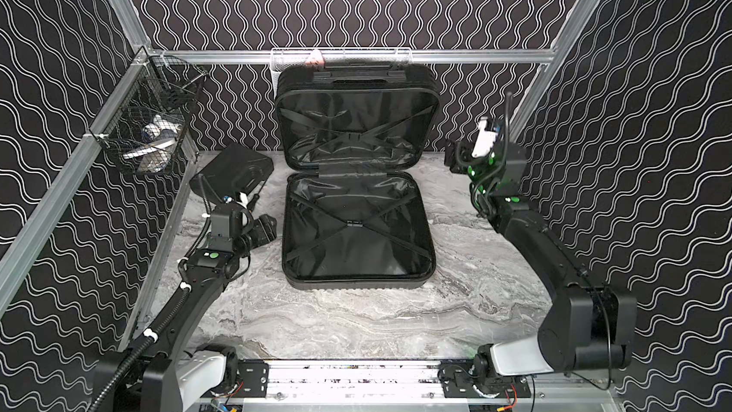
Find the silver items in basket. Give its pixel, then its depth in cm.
(155, 152), 74.9 cm
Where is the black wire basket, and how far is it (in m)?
(142, 129), 0.855 m
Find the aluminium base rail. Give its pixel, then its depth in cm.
(396, 381), 76.9 cm
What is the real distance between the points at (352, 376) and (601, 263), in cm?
65.8
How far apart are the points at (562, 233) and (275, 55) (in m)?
0.968
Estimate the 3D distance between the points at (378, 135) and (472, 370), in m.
0.622
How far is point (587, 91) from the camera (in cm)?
84.2
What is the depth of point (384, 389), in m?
0.752
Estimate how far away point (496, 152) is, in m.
0.618
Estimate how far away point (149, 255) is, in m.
0.990
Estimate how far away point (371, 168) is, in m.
1.059
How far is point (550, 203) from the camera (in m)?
0.975
